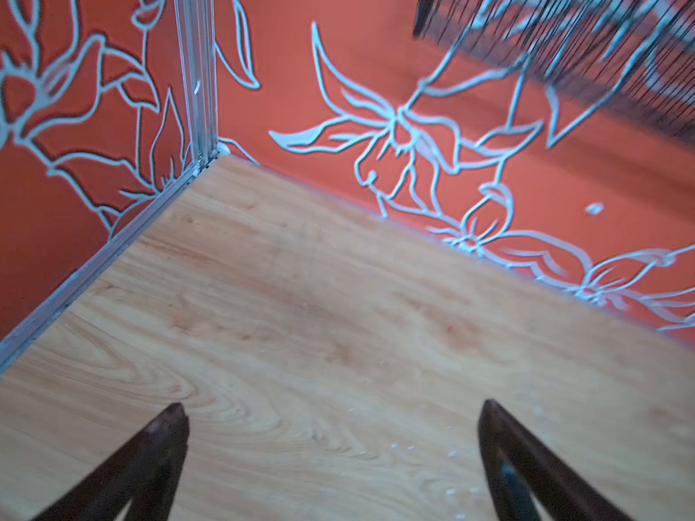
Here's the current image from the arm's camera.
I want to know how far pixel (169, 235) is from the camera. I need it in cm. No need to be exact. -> 37 centimetres
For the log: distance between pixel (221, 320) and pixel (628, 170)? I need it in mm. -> 559 millimetres
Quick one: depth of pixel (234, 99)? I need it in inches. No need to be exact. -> 18 inches
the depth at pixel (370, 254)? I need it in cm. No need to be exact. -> 46 centimetres
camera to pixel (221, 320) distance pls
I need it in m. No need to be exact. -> 0.33 metres
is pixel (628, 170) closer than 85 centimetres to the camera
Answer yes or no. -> Yes
